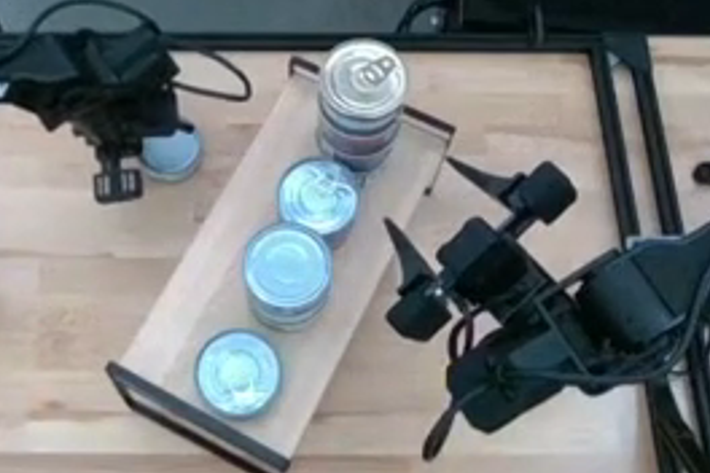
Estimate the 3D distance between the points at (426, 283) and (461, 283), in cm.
7.6
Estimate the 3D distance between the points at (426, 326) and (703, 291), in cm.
21.5
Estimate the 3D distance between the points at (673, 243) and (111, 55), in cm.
55.8
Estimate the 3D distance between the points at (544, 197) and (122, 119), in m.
0.476
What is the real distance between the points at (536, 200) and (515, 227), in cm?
3.6
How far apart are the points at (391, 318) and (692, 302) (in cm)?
22.8
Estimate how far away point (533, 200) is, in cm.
68.4
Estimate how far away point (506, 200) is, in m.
0.704
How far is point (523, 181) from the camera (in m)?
0.692
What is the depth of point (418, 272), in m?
0.714
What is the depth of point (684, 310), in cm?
59.1
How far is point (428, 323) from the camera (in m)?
0.718
